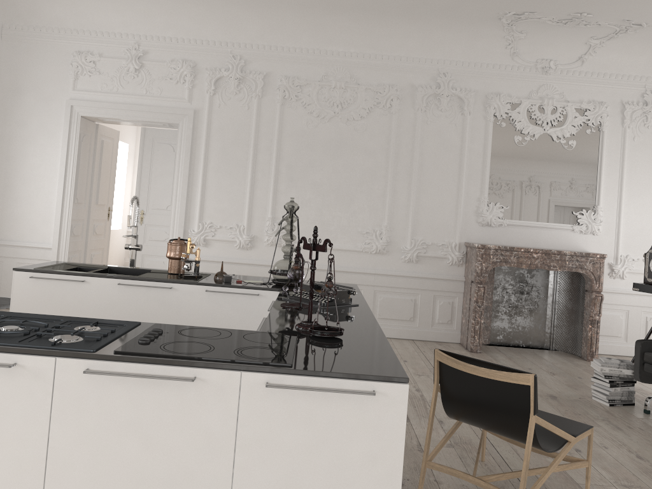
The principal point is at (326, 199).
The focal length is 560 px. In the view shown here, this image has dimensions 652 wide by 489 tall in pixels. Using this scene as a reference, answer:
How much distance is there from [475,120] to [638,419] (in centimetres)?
375

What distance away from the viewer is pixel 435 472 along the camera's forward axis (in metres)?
3.24

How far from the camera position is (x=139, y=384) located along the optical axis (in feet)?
6.29

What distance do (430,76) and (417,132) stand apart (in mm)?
715

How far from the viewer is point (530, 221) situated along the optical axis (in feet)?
22.8

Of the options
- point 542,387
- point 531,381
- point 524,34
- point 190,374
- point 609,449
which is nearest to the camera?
point 190,374

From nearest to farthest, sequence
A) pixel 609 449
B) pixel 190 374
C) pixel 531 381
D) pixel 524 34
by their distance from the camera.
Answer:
pixel 190 374 < pixel 531 381 < pixel 609 449 < pixel 524 34

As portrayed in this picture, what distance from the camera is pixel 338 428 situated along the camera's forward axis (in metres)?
1.92

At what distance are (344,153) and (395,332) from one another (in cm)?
227

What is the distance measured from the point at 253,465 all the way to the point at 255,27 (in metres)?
5.83

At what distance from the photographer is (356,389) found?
6.32 feet

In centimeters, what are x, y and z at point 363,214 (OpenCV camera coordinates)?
(46, 18, 692)

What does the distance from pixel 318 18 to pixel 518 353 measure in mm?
4605

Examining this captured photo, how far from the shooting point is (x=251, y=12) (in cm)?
671

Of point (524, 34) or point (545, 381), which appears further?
point (524, 34)

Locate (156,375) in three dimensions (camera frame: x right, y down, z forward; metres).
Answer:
(-0.58, 0.60, 1.92)

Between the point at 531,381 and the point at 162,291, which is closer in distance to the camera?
the point at 531,381

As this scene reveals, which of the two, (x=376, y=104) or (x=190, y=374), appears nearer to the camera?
(x=190, y=374)

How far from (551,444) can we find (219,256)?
187 inches

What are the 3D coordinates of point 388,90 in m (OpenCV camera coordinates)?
(0.76, -1.34, 6.91)

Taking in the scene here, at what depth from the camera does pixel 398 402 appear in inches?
75.8

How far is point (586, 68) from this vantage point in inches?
275

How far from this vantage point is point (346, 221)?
22.7 ft
